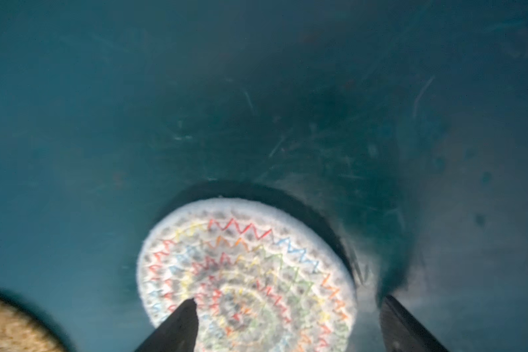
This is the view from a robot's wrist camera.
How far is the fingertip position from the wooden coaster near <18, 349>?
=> 215 mm
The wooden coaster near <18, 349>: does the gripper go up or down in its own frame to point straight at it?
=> down
